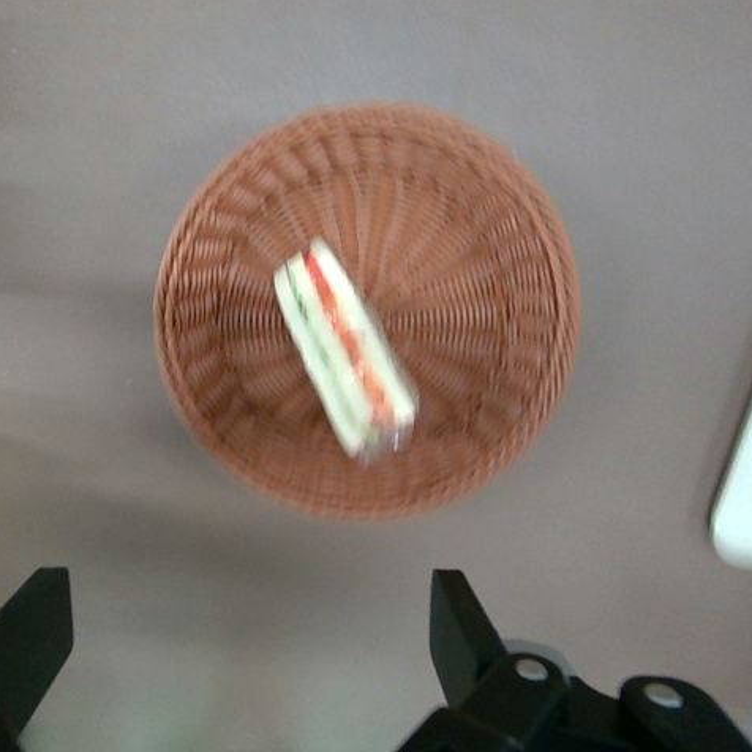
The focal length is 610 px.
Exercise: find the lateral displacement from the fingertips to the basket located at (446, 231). right: 4.7 inches
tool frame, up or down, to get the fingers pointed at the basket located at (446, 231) up
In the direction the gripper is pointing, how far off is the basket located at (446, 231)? about 11.8 inches
